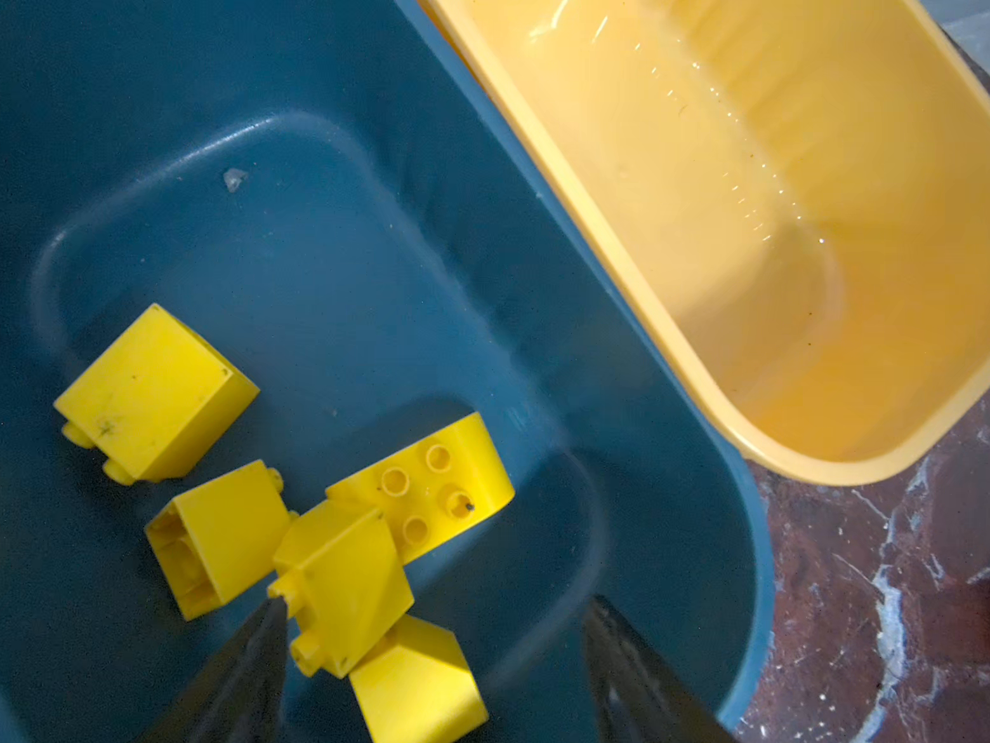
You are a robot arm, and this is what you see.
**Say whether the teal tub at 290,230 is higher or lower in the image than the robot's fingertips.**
higher

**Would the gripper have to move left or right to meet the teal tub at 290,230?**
left

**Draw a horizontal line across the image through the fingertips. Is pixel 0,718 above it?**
no

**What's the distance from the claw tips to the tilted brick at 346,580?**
approx. 3.6 cm

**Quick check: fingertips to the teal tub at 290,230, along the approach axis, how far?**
approx. 11.5 cm

